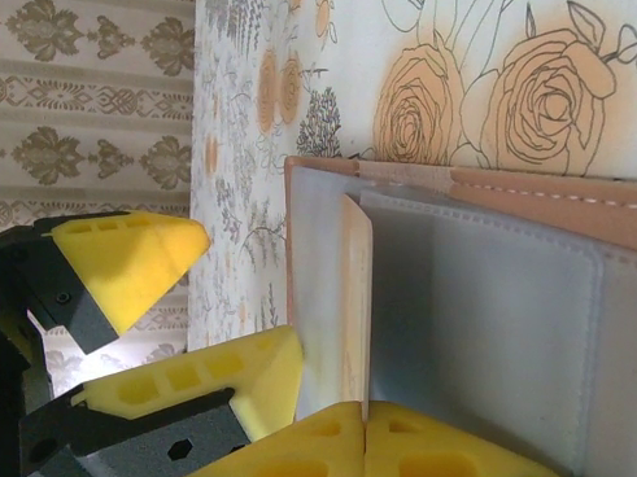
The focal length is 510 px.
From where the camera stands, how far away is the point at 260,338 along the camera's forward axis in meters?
0.156

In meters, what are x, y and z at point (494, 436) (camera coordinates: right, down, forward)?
(0.029, 0.032, 0.081)

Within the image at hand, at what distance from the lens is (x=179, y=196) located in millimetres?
676

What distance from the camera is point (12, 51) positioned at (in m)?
0.584

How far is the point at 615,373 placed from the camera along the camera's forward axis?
5.9 cm

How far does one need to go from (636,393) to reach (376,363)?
6.9 cm

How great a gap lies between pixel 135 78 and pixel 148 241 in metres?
0.464

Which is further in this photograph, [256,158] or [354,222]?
[256,158]

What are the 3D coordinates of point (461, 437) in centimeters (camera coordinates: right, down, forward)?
(2.1, 3.0, 7.5)

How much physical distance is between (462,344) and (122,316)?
0.192 metres

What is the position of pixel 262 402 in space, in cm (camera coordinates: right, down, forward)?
(-1.5, 4.4, 13.9)

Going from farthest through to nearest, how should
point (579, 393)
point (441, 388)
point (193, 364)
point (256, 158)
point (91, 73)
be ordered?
1. point (91, 73)
2. point (256, 158)
3. point (193, 364)
4. point (441, 388)
5. point (579, 393)

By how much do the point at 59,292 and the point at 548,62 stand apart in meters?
0.214

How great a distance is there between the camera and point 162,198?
26.43 inches

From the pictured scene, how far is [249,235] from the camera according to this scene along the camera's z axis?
0.286 meters

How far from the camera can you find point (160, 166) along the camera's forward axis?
0.661 metres

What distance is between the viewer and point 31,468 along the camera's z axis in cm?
11.7

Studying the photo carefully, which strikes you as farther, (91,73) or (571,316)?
(91,73)

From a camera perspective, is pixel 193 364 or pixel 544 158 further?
pixel 193 364

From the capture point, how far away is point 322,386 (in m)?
0.152

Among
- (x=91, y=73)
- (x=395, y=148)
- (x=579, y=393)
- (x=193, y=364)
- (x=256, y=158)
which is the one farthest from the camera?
(x=91, y=73)

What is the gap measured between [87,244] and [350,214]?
0.468 feet

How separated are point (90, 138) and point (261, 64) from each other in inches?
17.48
